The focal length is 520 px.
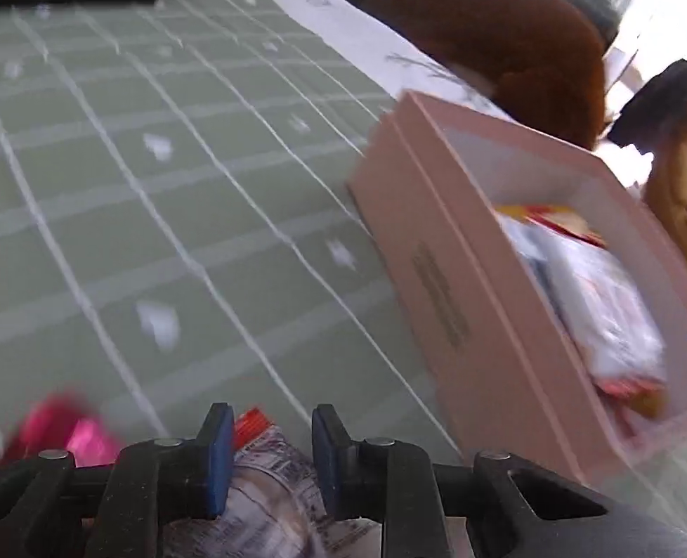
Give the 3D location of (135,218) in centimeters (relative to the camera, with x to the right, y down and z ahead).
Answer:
(-8.9, -2.7, 21.4)

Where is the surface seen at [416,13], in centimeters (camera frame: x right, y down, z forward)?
(16.1, -52.5, 95.0)

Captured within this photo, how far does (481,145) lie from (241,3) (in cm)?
27.4

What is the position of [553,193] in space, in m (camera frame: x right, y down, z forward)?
(0.155, -0.062, 0.361)

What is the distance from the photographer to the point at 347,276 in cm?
24.8

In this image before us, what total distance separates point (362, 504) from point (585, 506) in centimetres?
4.5

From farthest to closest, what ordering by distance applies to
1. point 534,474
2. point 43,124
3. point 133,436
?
point 43,124 → point 133,436 → point 534,474

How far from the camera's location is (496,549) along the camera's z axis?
7.5 cm

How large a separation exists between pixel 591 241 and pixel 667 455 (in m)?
0.149

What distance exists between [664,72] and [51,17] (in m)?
2.067

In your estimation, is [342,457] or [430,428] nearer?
[342,457]

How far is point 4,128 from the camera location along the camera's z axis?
0.697 feet

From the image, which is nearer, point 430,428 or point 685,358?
point 430,428

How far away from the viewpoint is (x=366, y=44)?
1.542 feet

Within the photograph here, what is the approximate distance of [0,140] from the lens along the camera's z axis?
0.207 meters

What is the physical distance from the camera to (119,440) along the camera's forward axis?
152 mm

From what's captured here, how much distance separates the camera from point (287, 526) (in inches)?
4.86

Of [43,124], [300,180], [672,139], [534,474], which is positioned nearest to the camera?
[534,474]

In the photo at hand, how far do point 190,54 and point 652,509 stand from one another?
0.410m

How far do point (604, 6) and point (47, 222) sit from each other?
2.121 meters

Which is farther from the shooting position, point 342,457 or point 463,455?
point 463,455

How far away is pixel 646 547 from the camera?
6.1 cm

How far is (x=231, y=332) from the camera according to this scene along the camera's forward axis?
19.9 centimetres
